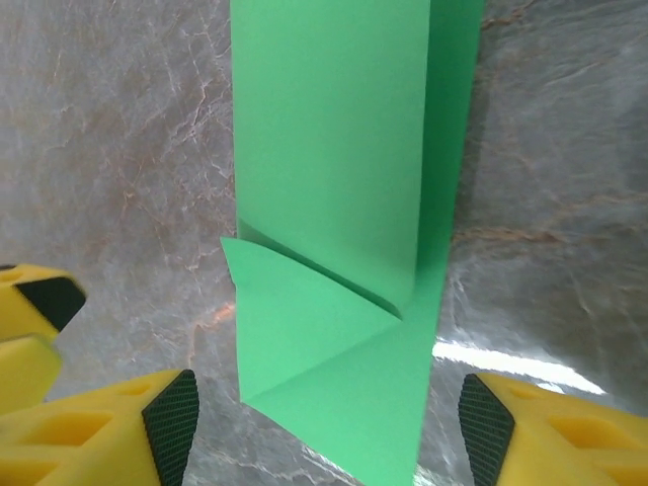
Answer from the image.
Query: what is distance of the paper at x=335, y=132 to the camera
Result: 13.2 centimetres
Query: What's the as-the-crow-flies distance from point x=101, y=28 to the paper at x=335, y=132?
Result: 18.3 centimetres
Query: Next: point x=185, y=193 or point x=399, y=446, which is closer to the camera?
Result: Point x=399, y=446
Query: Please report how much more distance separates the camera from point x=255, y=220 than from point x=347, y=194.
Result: 3.3 centimetres
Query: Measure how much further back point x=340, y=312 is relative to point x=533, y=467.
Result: 8.3 centimetres
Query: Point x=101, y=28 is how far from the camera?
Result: 22.5 centimetres
